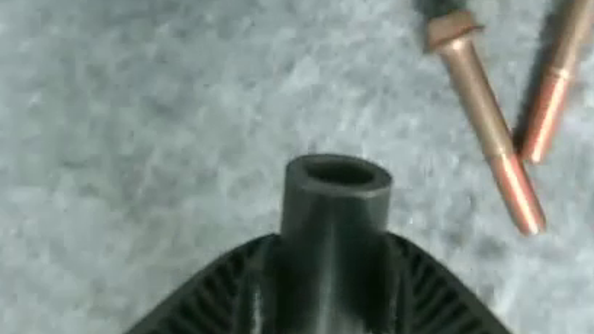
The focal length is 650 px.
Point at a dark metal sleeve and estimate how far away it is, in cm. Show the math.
Location: (328, 254)
Edges: (270, 261), (381, 271)
Size in pixels = sqrt((381 - 270)^2 + (271 - 261)^2) = 111 px
Real size: about 2.0 cm
Distance = focal length * real size / size in pixels = 650 * 2.0 / 111 = 11.7 cm
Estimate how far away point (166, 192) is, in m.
0.223
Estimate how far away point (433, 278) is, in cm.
11.2
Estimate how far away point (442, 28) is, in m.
0.197
